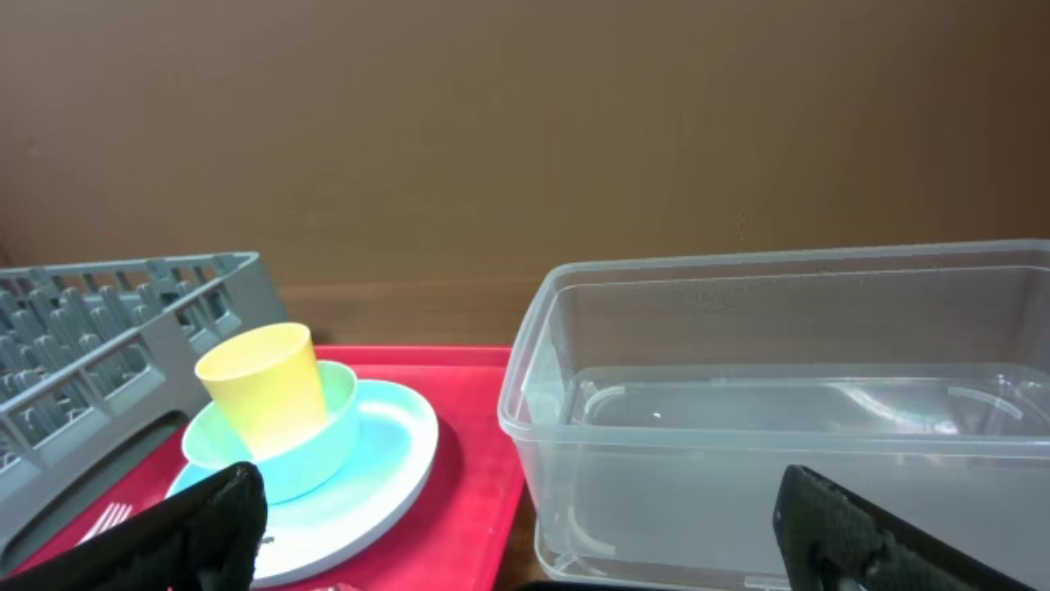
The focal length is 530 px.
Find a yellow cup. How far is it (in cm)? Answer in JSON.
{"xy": [256, 371], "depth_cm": 33.2}
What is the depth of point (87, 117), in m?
0.68
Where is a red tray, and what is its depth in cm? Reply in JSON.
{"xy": [438, 550], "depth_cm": 30.1}
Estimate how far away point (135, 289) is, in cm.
61.2
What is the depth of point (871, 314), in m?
0.35
